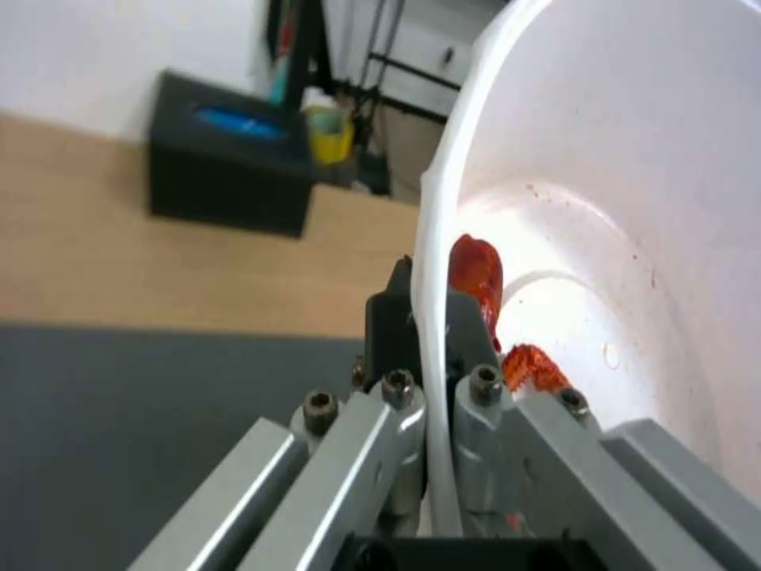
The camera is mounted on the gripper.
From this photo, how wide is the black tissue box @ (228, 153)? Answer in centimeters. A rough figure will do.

19 cm.

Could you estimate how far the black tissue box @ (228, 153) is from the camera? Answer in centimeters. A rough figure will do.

46 cm.

